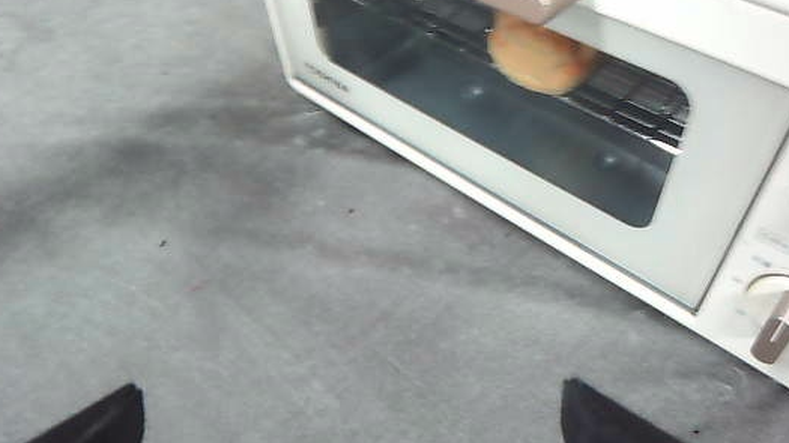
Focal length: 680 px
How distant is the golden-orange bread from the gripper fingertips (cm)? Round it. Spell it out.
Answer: Twenty-five centimetres
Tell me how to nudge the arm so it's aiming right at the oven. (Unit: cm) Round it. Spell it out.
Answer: Twelve centimetres to the right, then four centimetres up
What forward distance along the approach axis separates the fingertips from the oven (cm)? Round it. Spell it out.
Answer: Fifteen centimetres
